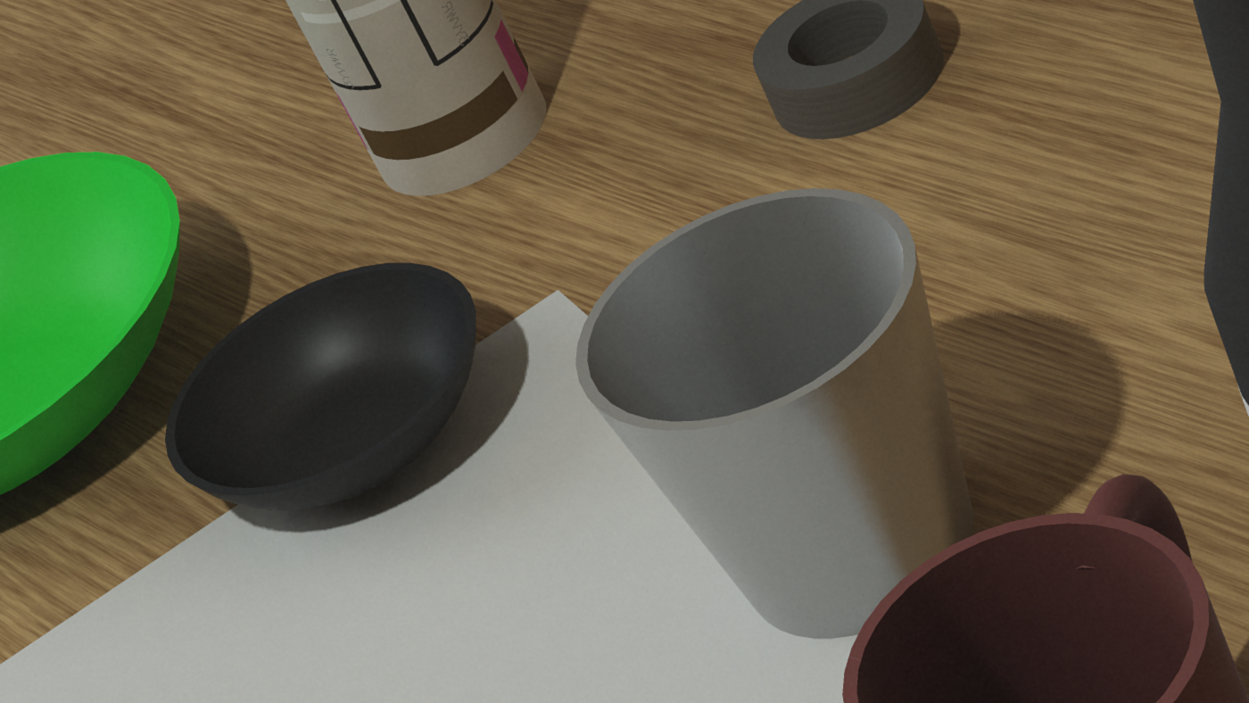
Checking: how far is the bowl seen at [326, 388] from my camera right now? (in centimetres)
91.8 cm
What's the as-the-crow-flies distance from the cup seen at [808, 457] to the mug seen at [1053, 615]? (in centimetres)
8.5 cm
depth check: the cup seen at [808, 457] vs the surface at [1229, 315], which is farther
the cup seen at [808, 457]
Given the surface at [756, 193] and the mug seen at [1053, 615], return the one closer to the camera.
the mug seen at [1053, 615]
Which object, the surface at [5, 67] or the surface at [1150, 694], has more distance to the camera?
the surface at [5, 67]
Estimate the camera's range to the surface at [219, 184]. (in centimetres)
104.8 cm
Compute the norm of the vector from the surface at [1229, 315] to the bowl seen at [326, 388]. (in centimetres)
40.4 cm
